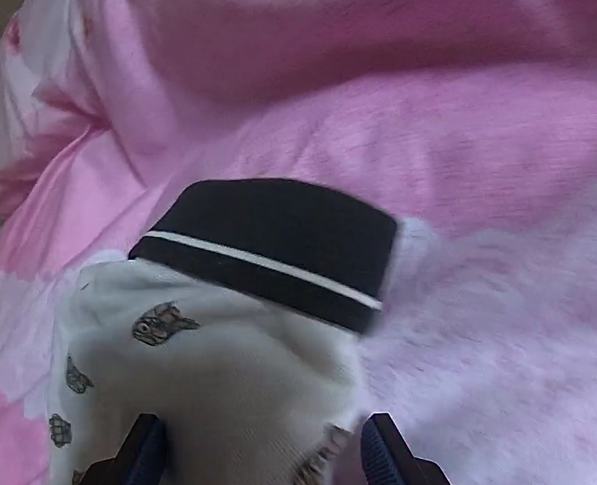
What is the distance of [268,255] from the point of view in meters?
0.10

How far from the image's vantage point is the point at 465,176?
10.7 centimetres

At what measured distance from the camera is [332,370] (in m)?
0.10

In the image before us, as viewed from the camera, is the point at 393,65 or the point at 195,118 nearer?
the point at 393,65

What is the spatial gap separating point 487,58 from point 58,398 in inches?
8.00

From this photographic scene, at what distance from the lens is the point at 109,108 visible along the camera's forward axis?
0.29 m

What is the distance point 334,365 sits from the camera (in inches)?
4.00

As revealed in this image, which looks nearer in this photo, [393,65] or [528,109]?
[528,109]

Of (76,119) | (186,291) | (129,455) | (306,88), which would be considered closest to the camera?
(129,455)

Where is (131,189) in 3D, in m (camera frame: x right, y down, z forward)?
(-0.137, -0.047, 0.332)

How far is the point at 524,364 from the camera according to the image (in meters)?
0.09

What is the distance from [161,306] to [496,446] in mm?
98

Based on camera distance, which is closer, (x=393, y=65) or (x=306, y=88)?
(x=393, y=65)

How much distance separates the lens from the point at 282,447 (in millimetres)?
93

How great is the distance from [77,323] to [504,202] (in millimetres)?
150

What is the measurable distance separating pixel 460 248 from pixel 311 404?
54 millimetres

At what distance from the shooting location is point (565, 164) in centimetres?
8.6

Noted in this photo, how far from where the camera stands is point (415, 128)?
0.401 ft

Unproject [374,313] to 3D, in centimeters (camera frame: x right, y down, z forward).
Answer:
(1.9, 1.8, 10.6)

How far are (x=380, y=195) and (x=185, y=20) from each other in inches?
5.59

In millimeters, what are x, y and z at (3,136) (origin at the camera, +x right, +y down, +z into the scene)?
(-388, -160, 459)

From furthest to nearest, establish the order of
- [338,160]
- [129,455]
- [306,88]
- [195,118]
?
[195,118], [306,88], [338,160], [129,455]

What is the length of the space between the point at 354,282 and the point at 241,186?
39 mm
